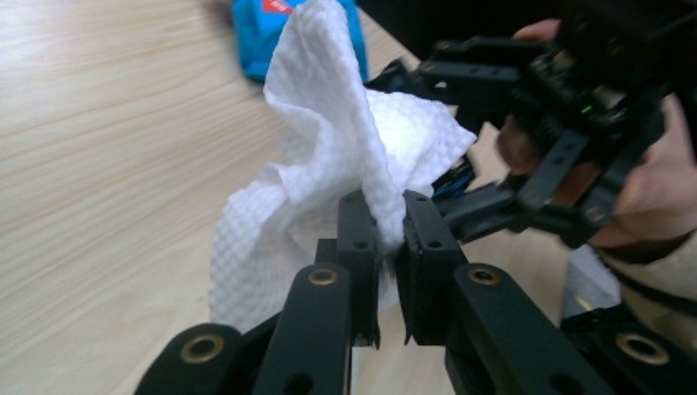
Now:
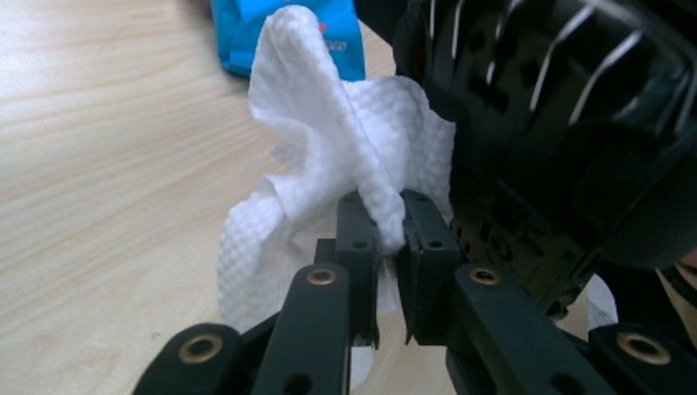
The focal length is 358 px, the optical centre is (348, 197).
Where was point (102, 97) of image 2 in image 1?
[147, 107]
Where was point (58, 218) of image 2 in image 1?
[123, 208]
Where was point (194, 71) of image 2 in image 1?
[220, 78]
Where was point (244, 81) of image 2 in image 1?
[262, 85]
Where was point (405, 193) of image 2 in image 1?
moved
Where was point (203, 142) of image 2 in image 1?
[229, 143]
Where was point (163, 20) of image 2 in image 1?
[191, 31]
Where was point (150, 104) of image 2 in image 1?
[185, 110]
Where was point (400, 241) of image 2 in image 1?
moved
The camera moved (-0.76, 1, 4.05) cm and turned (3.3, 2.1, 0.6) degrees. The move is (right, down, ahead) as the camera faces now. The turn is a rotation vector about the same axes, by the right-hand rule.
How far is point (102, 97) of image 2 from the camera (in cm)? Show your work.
In image 1: (147, 107)
Lens distortion: small
Corrected for the turn = (147, 107) rotated by (-3.3, -2.1, -0.6) degrees = (131, 129)
Shift in y = 129 - 97 = 32 px
Pixels from centre = 129 - 197 = -68 px
Depth = (focal length * move down - pixels from centre * move ahead) / shift = (358 * 1 - (-68) * 4.05) / 32 = (358 - (-275.4)) / 32 = 633.4 / 32 = 19.8 cm
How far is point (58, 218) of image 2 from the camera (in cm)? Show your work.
In image 1: (123, 208)
Lens distortion: small
Corrected for the turn = (123, 208) rotated by (-3.3, -2.1, -0.6) degrees = (104, 232)
Shift in x = 104 - 58 = 46 px
Pixels from centre = 104 - 348 = -244 px
Depth = (focal length * move right - pixels from centre * move ahead) / shift = (358 * (-0.76) - (-244) * 4.05) / 46 = (-272.08 - (-988.2)) / 46 = 716.12 / 46 = 15.6 cm
